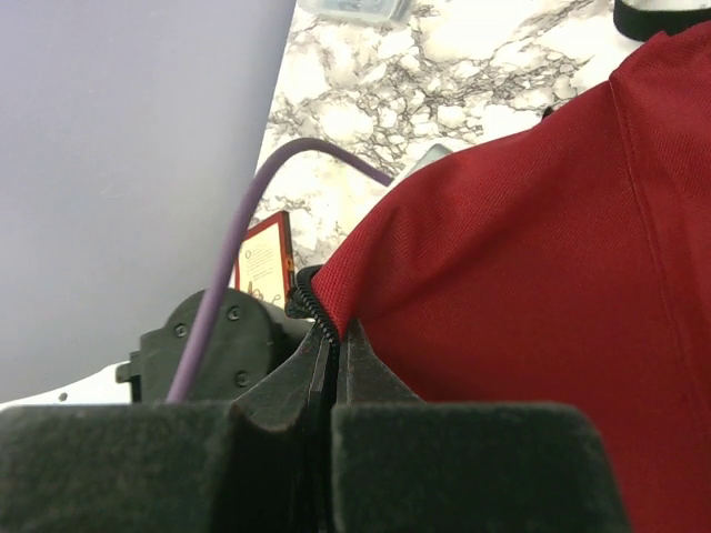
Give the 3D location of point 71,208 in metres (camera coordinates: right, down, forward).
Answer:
(-0.419, -0.090, 0.628)

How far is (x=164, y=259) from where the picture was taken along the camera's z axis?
73.5 centimetres

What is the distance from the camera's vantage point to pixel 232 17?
2.274 feet

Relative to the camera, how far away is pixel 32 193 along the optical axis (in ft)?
1.95

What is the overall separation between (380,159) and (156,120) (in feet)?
1.24

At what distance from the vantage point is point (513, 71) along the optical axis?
41.1 cm

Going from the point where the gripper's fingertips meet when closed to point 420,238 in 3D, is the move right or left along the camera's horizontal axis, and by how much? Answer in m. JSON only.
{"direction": "right", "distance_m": 0.031}

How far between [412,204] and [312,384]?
10.5 centimetres

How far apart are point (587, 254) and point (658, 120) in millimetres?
83

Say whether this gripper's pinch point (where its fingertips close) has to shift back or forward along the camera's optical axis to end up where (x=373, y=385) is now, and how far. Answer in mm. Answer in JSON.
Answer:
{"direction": "back", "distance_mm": 63}

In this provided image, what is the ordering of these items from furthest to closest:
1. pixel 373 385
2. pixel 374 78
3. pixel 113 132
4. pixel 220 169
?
1. pixel 220 169
2. pixel 113 132
3. pixel 374 78
4. pixel 373 385

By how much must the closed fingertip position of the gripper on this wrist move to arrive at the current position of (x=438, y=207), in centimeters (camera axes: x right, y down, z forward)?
(3.9, -4.6, 3.4)

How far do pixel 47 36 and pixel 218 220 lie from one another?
1.123ft

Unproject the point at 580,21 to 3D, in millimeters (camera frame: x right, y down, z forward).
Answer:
(190, -213, 370)

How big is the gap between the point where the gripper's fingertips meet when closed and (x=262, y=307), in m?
0.04

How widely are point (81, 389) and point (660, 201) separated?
0.34 meters

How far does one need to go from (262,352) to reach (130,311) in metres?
0.65

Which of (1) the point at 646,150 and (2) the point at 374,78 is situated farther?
(2) the point at 374,78

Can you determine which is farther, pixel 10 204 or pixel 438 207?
pixel 10 204

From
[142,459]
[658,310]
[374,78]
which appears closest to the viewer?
[142,459]

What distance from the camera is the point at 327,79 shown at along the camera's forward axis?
62.4 centimetres

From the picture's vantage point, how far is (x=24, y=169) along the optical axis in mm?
582

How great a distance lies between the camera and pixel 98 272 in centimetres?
67.6

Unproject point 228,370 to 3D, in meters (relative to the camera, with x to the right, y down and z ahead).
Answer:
(-0.052, 0.040, 0.174)

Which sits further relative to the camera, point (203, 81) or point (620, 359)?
point (203, 81)

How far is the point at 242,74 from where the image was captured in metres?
0.73

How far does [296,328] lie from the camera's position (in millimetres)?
184
